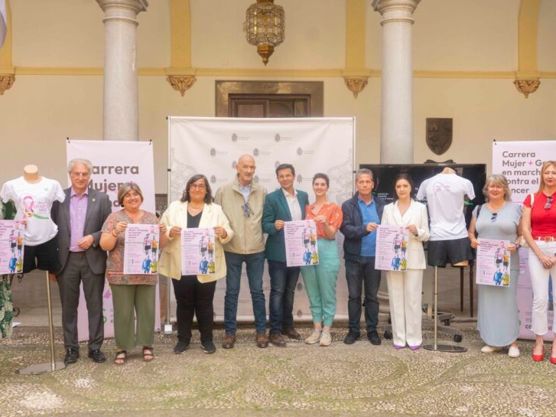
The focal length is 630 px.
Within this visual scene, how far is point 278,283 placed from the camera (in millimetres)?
5930

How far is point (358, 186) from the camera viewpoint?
19.0 ft

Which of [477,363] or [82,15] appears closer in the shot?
[477,363]

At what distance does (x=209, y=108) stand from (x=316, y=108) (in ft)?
6.00

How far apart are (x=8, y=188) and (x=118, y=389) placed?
176cm

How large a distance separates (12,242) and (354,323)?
9.97ft

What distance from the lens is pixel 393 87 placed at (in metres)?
7.35

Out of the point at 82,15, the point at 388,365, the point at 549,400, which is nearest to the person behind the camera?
the point at 549,400

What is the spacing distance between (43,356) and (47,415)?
1498mm

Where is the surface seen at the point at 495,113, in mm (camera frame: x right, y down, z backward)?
(3796, -1658, -10807)

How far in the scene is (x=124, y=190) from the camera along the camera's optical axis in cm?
522

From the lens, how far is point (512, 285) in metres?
5.47

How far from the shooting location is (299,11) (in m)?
10.7

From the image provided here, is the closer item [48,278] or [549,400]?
[549,400]

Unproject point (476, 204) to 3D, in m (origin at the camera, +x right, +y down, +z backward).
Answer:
(2.22, -0.04, -6.90)

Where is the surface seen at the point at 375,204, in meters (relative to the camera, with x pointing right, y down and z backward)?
(0.92, -0.04, -5.88)

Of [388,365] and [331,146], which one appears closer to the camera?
[388,365]

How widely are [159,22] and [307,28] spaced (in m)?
2.51

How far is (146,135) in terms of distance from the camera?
10.9m

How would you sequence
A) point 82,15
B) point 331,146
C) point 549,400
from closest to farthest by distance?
point 549,400
point 331,146
point 82,15

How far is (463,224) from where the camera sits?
5756mm

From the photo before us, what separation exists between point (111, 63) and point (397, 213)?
3.70 m

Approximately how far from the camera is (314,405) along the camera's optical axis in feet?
14.0
